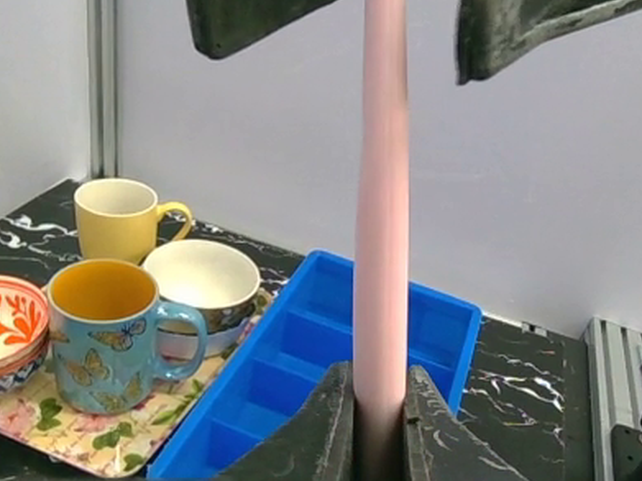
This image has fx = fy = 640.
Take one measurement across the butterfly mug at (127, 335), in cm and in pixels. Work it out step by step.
True size ≈ 13.1 cm
Edges: (124, 261), (131, 407)
Apparent size = √((131 − 124)² + (407 − 261)²) = 146 px
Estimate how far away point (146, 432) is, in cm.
56.8
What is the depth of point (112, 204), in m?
0.690
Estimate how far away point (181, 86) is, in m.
0.842
